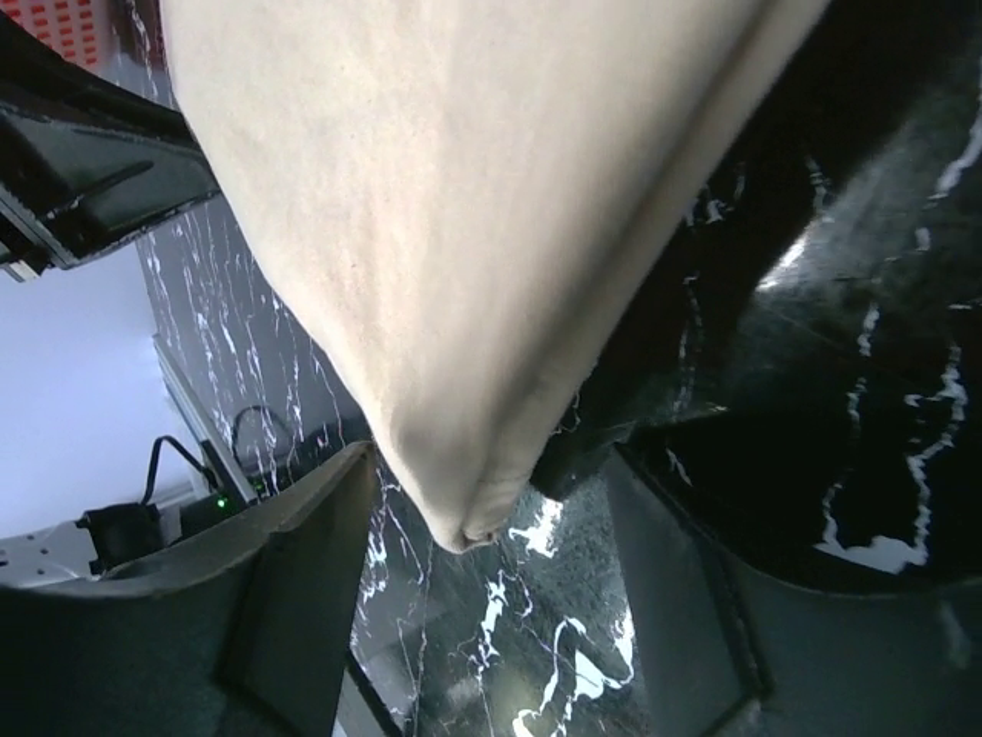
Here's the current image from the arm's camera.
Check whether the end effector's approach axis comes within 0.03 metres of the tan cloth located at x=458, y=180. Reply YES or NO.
NO
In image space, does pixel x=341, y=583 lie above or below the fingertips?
Below.
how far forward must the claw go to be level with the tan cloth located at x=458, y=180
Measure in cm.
Approximately 2.8 centimetres.
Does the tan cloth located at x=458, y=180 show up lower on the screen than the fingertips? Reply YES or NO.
NO.
